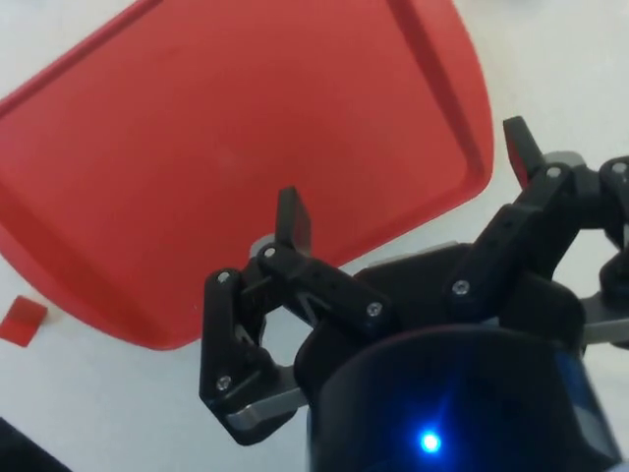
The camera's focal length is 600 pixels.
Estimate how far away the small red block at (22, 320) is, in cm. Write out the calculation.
True size ≈ 3.9 cm
Endpoints: (10, 342), (33, 302)
Size in the image = sqrt((33 - 10)^2 + (342 - 302)^2) = 46 px
Depth = focal length * true size / size in the image = 600 * 3.9 / 46 = 50.9 cm
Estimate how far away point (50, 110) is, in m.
0.442
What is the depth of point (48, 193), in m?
0.481
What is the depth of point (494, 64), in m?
0.433
